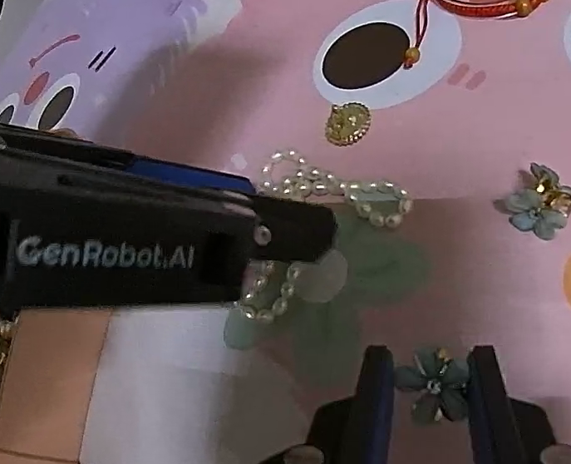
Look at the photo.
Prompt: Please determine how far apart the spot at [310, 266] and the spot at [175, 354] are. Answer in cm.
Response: Close to 6.7 centimeters.

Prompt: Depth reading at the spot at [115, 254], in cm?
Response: Its depth is about 8.2 centimeters.

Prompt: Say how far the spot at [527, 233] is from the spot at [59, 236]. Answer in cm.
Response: About 13.7 centimeters.

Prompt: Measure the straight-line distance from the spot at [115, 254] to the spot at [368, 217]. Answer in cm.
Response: Roughly 11.7 centimeters.

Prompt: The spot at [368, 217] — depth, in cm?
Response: About 18.2 centimeters from the camera.

